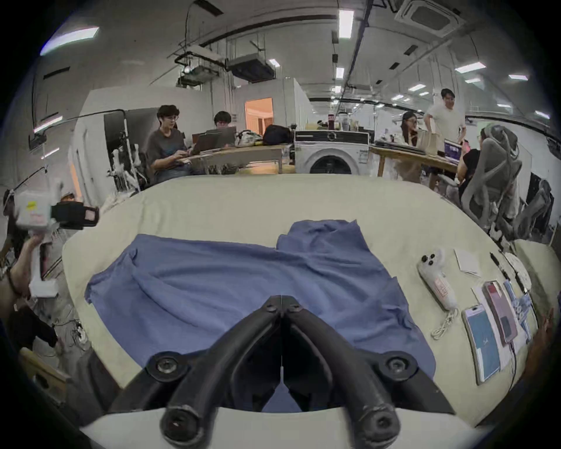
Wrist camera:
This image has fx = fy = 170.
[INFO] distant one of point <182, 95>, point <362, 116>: Point <362, 116>.
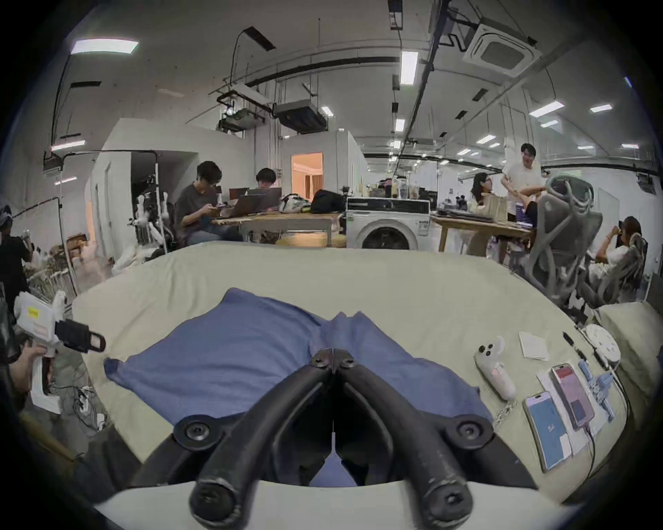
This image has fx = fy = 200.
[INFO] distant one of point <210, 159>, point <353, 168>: Point <353, 168>.
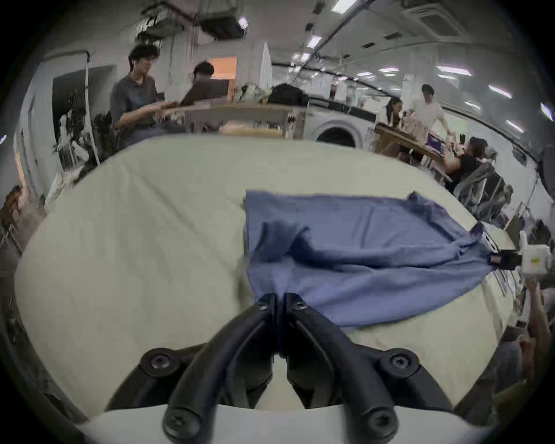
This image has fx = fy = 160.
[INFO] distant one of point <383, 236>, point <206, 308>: Point <383, 236>.
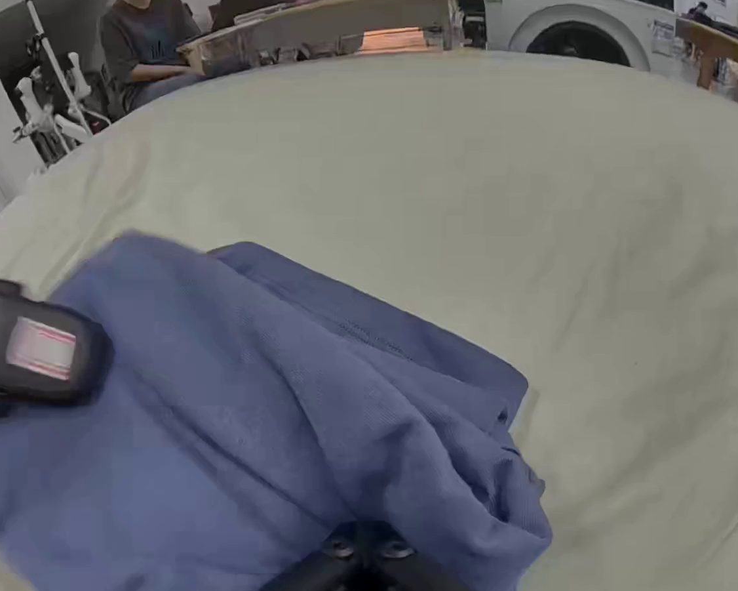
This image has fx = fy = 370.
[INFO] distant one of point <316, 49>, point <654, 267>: Point <316, 49>.
